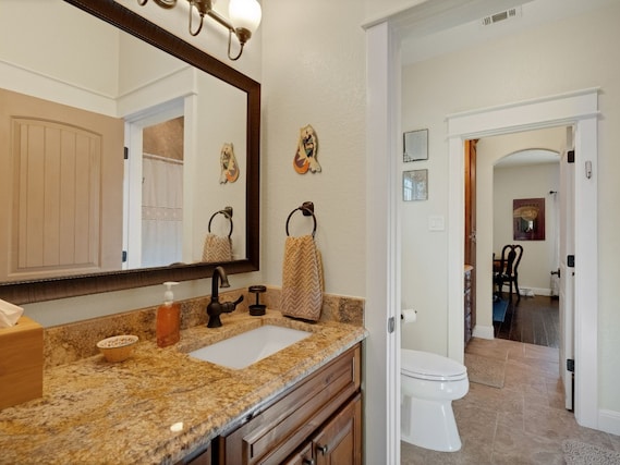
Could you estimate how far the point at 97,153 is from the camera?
3.35ft

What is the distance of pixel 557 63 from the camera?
2198 mm

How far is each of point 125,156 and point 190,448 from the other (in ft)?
3.05

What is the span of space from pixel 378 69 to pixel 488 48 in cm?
186

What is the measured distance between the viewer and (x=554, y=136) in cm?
377

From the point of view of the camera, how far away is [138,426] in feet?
2.01

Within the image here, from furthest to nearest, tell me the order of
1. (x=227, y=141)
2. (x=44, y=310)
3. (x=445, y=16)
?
(x=227, y=141), (x=445, y=16), (x=44, y=310)

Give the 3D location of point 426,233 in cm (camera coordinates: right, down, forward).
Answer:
(100, 1, 273)

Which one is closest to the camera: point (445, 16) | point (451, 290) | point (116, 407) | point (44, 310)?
point (116, 407)

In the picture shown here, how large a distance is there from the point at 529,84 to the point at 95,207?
281 centimetres

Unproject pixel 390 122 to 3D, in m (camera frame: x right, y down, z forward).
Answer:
(0.32, -0.44, 1.26)

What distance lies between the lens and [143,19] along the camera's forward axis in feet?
3.62

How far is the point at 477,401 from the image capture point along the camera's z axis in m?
2.31

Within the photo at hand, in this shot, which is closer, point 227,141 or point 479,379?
point 227,141

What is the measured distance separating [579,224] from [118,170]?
259cm

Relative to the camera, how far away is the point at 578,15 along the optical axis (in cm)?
211

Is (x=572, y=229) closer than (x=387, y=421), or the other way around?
(x=387, y=421)

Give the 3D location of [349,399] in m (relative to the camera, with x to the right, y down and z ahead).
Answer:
(0.15, 0.62, 1.19)

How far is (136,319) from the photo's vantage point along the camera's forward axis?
108 centimetres

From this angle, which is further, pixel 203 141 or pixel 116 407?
pixel 203 141

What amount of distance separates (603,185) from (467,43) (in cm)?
146

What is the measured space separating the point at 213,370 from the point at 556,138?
14.9 ft

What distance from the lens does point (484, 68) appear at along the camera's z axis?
2.50 metres
